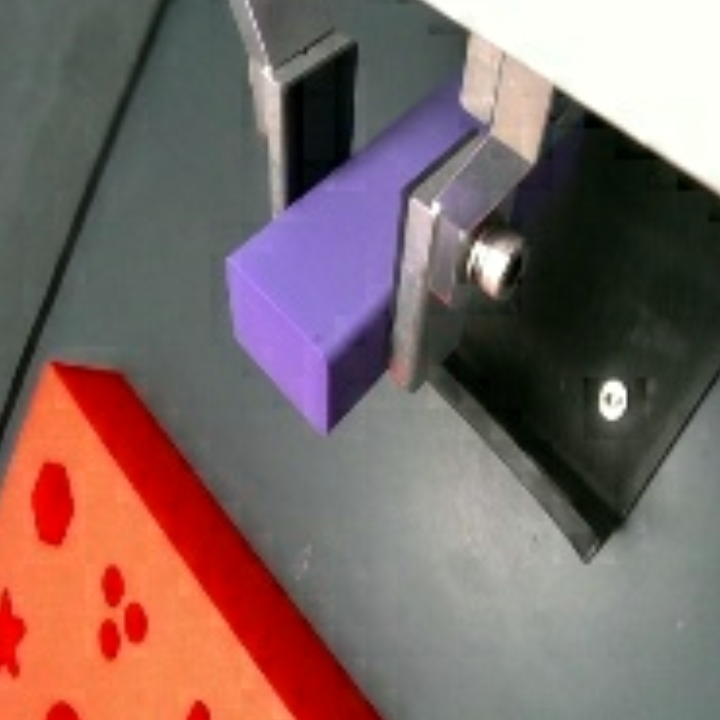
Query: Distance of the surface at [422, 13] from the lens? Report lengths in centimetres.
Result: 29.2 centimetres
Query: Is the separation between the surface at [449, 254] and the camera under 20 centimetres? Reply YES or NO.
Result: YES
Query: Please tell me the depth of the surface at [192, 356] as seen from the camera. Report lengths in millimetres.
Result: 341 millimetres
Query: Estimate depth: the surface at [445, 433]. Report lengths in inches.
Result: 10.7 inches
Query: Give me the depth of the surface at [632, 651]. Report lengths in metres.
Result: 0.230 metres
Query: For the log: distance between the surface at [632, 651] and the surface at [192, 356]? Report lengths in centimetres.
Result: 24.2 centimetres
